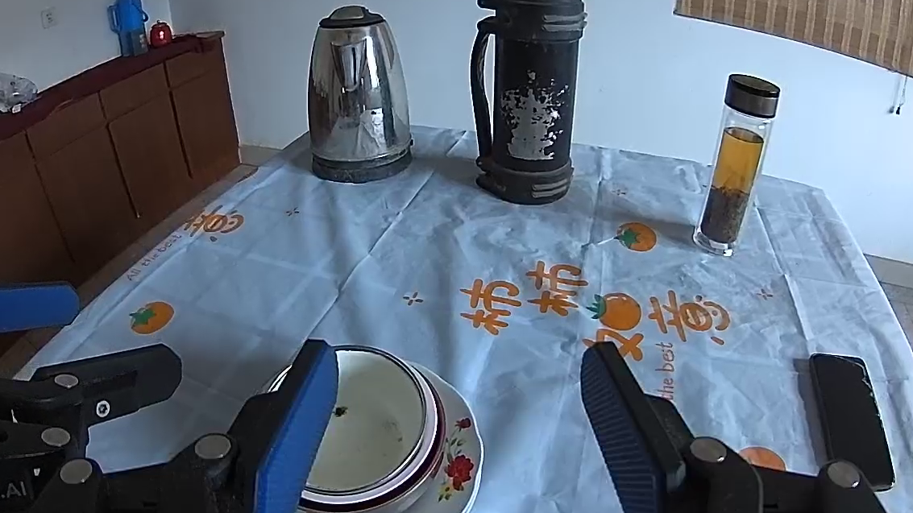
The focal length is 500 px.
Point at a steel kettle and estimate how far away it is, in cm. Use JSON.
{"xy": [359, 118], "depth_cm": 69.2}
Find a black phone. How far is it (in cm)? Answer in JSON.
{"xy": [843, 388], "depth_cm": 35.0}
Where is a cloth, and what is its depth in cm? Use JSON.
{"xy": [493, 293], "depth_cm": 50.4}
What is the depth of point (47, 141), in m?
1.422
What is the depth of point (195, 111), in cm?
220.4
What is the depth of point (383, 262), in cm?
55.1
